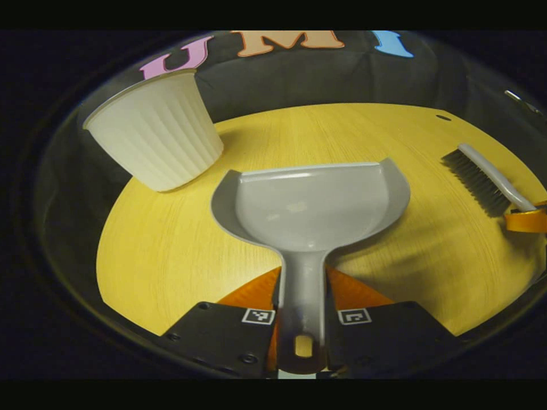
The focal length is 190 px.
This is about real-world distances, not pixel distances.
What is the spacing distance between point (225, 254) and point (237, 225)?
3.8cm

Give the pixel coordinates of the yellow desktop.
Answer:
(170, 256)

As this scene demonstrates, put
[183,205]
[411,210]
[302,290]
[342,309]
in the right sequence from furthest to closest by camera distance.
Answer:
[183,205]
[411,210]
[302,290]
[342,309]

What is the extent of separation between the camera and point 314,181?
7.63 inches

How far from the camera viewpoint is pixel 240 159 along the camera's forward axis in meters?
0.30

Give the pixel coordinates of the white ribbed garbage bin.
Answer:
(156, 134)

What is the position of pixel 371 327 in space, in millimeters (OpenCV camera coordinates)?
(37, 59, 50)

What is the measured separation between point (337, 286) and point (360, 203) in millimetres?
103

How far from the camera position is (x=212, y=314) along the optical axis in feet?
0.23

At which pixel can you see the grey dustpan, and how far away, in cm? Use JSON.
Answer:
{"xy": [313, 205], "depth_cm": 18.0}

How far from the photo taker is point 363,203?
165 mm

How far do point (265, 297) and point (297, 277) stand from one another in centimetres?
3.1

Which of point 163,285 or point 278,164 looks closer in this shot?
point 163,285

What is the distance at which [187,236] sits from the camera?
0.21 meters

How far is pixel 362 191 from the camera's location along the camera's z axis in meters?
0.17

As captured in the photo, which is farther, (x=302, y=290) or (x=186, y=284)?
(x=186, y=284)

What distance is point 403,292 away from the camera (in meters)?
0.10

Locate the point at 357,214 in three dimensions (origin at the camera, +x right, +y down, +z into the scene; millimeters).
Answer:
(81, 11, 160)

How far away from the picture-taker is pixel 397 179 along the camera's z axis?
0.15m

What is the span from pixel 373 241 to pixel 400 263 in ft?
0.12
